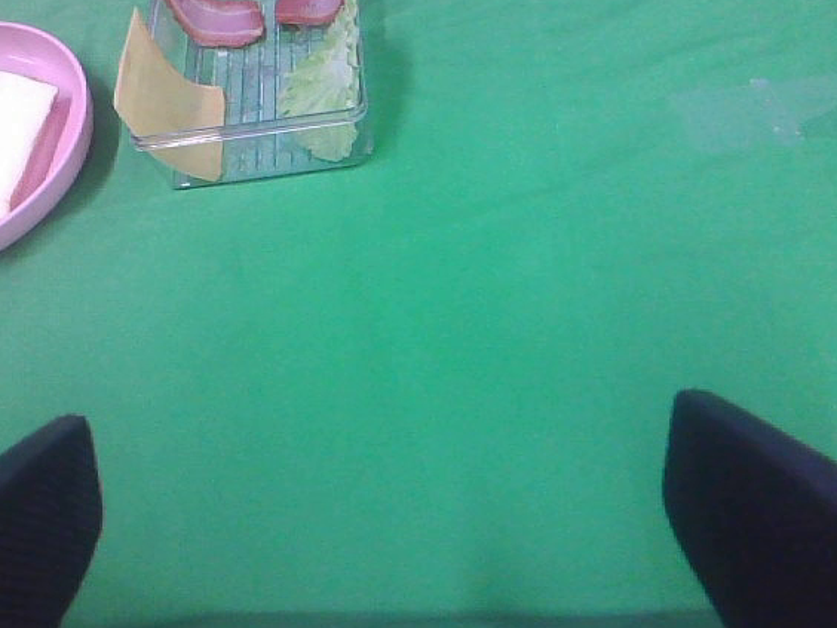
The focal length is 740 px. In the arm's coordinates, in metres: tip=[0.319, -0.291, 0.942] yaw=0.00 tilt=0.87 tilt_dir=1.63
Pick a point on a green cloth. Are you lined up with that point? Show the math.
Green cloth: at (379, 385)
Going straight down, the gripper lands at: (388, 589)
Gap right in the picture ≈ -0.003 m
Gap up in the picture ≈ 0.090 m
Picture right, in the arm's axes = (cos(yaw), sin(yaw)) = (cos(0.00), sin(0.00)) = (1.000, 0.000)
Picture up, in the arm's axes = (-sin(yaw), cos(yaw)) = (0.000, 1.000)
Move = gap right × picture right + gap up × picture up = -0.003 × (1.000, 0.000) + 0.090 × (0.000, 1.000) = (-0.003, 0.090) m
Target = tip + move = (0.319, -0.291) + (-0.003, 0.090) = (0.316, -0.201) m
Length of the move = √((-0.003)² + 0.090²) = 0.090 m
Lined up (within 0.02 m)? 0.090 ≥ 0.02, so no
